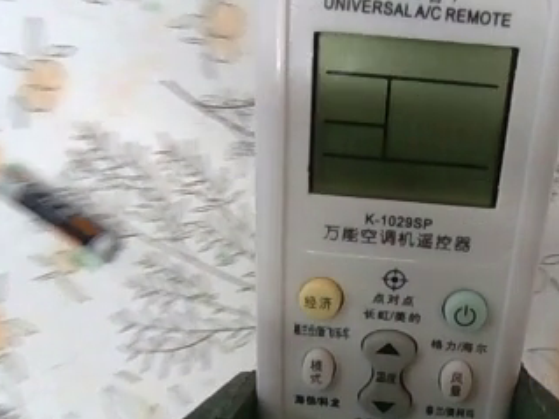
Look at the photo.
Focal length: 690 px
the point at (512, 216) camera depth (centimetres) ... 10.9
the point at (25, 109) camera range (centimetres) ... 23.5
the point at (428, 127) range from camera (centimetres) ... 10.7
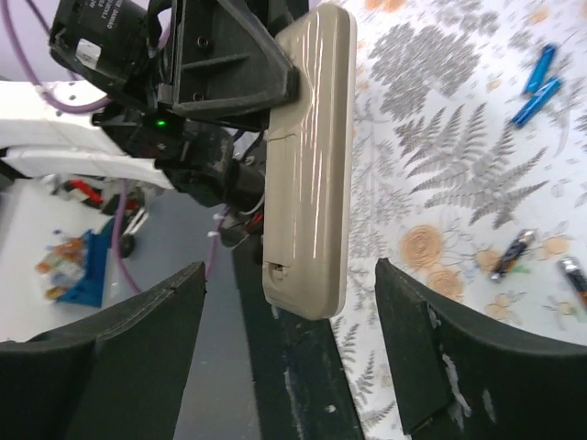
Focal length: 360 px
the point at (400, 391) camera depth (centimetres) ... 11.6
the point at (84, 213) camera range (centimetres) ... 239.4
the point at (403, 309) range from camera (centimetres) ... 11.2
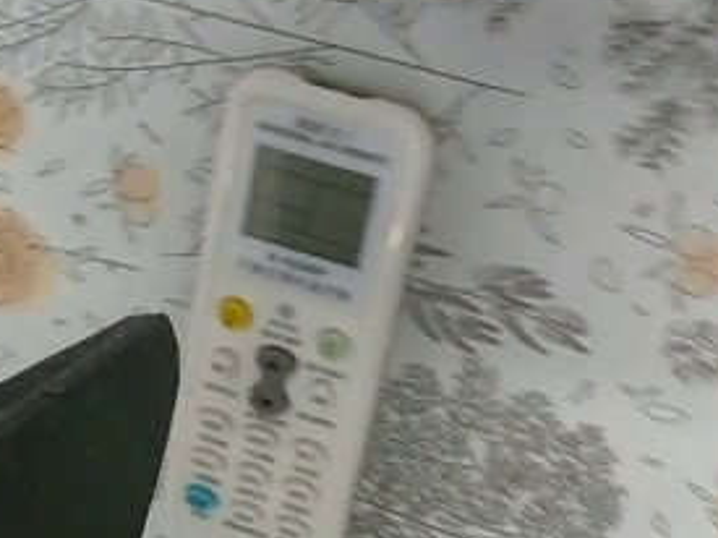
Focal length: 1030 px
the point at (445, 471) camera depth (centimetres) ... 27.5
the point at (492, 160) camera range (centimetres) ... 24.4
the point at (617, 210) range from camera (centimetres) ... 23.9
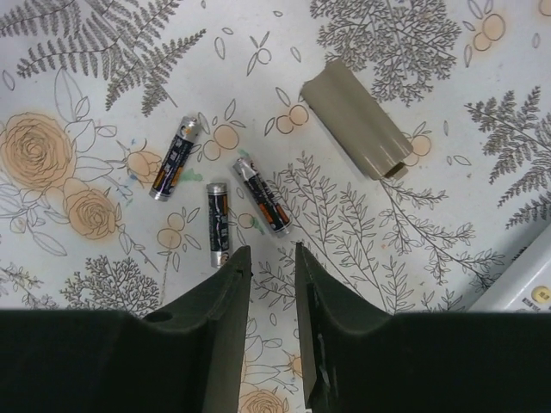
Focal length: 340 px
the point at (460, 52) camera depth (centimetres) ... 15.4
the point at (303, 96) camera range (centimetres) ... 15.9
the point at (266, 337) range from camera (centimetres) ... 18.7
